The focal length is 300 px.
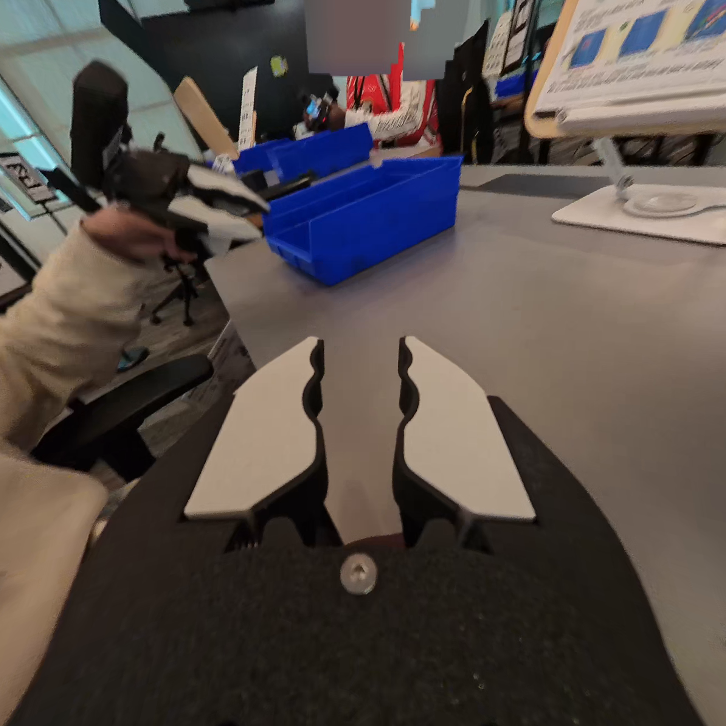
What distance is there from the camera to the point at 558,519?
0.200 feet

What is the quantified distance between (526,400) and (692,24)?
0.399 m

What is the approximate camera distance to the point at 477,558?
0.051 metres

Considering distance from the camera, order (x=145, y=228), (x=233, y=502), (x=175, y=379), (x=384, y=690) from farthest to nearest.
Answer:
(x=175, y=379) → (x=145, y=228) → (x=233, y=502) → (x=384, y=690)

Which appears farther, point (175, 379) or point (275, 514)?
point (175, 379)

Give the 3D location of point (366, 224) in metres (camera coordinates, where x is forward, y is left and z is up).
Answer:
(0.438, -0.005, 0.199)

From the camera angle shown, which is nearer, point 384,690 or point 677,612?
point 384,690

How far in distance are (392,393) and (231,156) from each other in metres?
1.265

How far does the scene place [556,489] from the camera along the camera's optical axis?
0.067 m

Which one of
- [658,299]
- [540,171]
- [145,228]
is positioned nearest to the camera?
[658,299]

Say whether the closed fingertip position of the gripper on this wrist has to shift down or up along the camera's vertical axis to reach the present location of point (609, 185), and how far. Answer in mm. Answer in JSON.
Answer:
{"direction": "up", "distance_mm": 287}

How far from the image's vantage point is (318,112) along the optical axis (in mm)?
1107

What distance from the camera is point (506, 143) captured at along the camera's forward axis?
3243 millimetres

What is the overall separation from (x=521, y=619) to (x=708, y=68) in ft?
1.601

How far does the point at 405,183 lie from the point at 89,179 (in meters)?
0.365

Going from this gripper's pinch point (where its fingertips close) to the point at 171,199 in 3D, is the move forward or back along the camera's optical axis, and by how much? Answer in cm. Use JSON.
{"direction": "forward", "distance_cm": 17.9}

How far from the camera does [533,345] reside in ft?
0.917

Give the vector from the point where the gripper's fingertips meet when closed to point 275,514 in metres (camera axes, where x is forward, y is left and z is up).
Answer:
(-0.078, 0.018, -0.042)

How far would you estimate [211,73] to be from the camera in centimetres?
294.3

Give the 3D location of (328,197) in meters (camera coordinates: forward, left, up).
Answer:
(0.590, 0.067, 0.320)

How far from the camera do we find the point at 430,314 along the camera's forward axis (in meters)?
0.354

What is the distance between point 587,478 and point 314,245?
1.242 ft

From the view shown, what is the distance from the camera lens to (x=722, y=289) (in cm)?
27.9

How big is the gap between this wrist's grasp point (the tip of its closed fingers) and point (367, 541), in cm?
12.6

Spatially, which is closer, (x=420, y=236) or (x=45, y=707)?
(x=45, y=707)

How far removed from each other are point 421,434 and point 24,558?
302mm

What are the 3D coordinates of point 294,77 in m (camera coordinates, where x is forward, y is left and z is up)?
(3.258, 0.730, 3.056)
